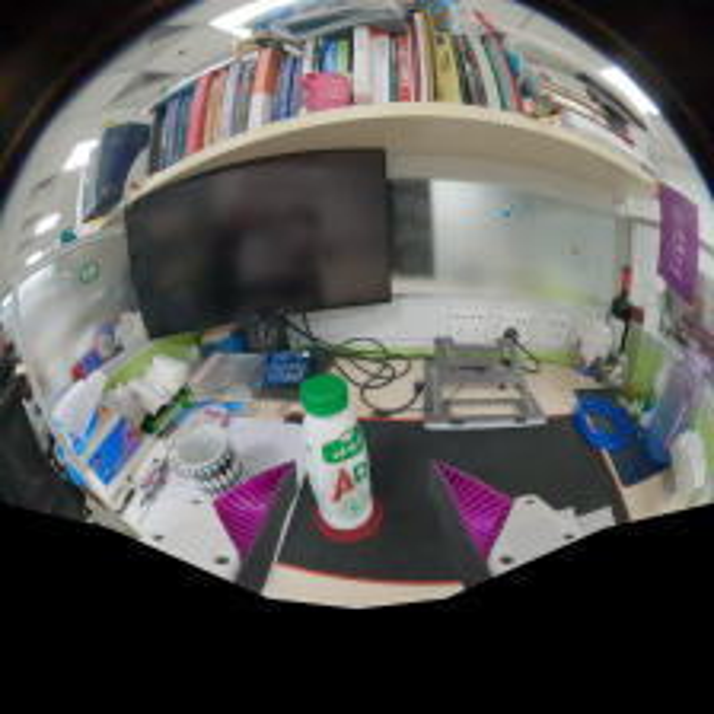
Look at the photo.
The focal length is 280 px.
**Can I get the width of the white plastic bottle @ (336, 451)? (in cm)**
5.1

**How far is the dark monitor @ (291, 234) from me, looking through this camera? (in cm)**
48.1

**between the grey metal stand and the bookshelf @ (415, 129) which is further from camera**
grey metal stand

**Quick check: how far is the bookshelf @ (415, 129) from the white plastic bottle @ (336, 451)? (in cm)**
44.1

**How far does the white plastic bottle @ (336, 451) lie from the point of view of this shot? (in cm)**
22.7

